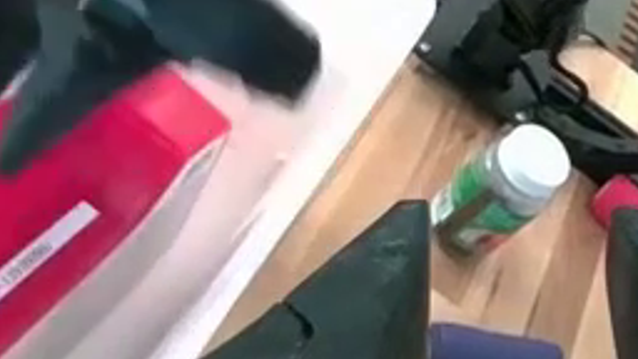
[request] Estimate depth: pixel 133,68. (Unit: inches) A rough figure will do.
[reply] It's roughly 12 in from the lens.
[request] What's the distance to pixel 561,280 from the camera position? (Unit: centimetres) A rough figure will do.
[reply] The depth is 66 cm.
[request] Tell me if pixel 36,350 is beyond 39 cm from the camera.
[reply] yep
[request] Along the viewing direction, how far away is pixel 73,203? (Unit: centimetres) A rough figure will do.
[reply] 39 cm from the camera.
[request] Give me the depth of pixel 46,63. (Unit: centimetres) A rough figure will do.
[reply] That's 30 cm.
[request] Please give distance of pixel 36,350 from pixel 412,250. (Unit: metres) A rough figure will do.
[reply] I get 0.44 m.
